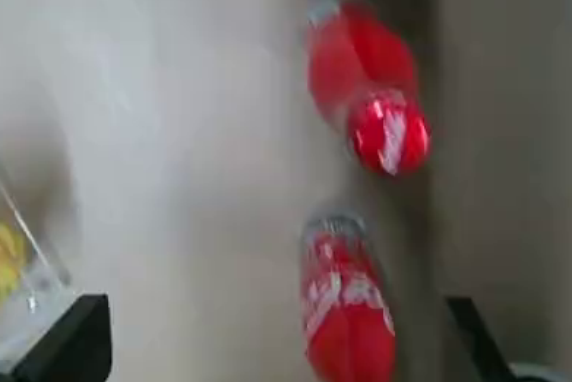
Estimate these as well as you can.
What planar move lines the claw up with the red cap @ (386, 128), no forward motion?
right: 3.4 cm; up: 4.3 cm
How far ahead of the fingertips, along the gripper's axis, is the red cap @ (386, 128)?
4.7 cm
